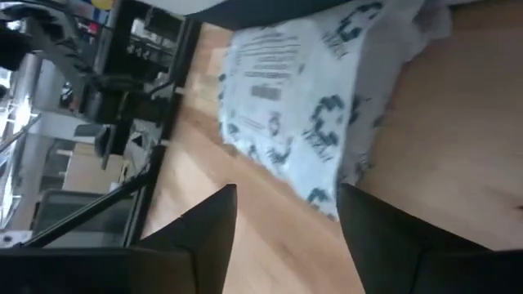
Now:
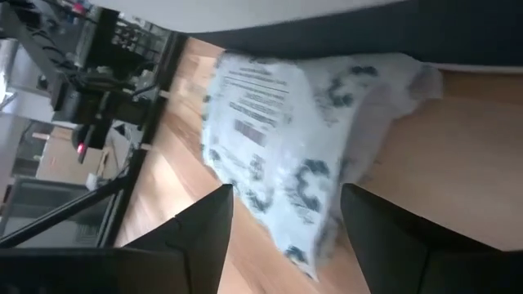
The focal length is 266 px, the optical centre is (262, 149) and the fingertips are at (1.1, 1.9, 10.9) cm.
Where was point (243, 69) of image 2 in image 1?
[255, 38]
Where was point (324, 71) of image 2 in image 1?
[333, 16]
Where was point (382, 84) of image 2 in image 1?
[389, 14]
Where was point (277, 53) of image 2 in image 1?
[286, 17]
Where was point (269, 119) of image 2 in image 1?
[283, 74]
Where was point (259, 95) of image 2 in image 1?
[272, 56]
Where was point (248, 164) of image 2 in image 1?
[266, 123]
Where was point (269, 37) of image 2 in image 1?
out of view
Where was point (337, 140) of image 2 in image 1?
[349, 70]
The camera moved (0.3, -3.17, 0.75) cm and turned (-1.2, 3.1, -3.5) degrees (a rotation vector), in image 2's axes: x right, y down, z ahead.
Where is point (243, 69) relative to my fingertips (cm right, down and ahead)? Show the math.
In image 1: (255, 38)
Lens distortion: small
With the camera's turn undone = (255, 38) rotated by (1.2, -3.1, 3.5) degrees = (247, 30)
Parallax in y = 30 - 69 = -39 px
Pixels from centre = 30 - 149 = -119 px
Depth = (focal length * move down - pixels from centre * move ahead) / parallax = (266 * (-3.17) - (-119) * 0.75) / (-39) = (-843.22 - (-89.25)) / (-39) = -753.97 / (-39) = 19.3 cm
Right of the camera = (x - centre x) * depth / focal length = (243 - 262) * 19.3 / 266 = -1.4 cm
Down from the camera = (y - centre y) * depth / focal length = (69 - 149) * 19.3 / 266 = -5.8 cm
Offset = (right, down, depth) - fingertips = (-1.4, -5.8, 19.3) - (1.1, 1.9, 10.9) = (-2.5, -7.7, 8.4) cm
Between the fingers? no
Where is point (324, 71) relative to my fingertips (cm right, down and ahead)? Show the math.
In image 1: (333, 16)
Lens distortion: small
With the camera's turn undone = (333, 16) rotated by (1.2, -3.1, 3.5) degrees = (327, 15)
Parallax in y = 15 - 71 = -56 px
Pixels from centre = 15 - 149 = -134 px
Depth = (focal length * move down - pixels from centre * move ahead) / parallax = (266 * (-3.17) - (-134) * 0.75) / (-56) = (-843.22 - (-100.5)) / (-56) = -742.72 / (-56) = 13.3 cm
Right of the camera = (x - centre x) * depth / focal length = (324 - 262) * 13.3 / 266 = 3.1 cm
Down from the camera = (y - centre y) * depth / focal length = (71 - 149) * 13.3 / 266 = -3.9 cm
Offset = (right, down, depth) - fingertips = (3.1, -3.9, 13.3) - (1.1, 1.9, 10.9) = (2.0, -5.8, 2.4) cm
Between the fingers? no
